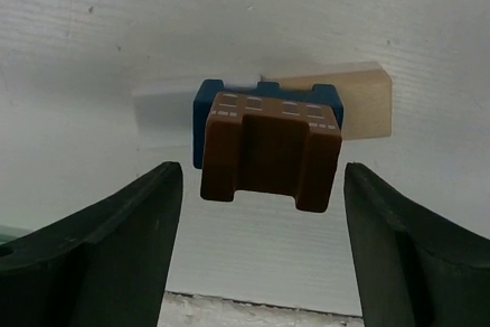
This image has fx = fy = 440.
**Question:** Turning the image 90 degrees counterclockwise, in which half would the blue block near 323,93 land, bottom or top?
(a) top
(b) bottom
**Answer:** (a) top

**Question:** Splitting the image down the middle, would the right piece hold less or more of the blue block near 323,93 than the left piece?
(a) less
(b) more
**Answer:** (b) more

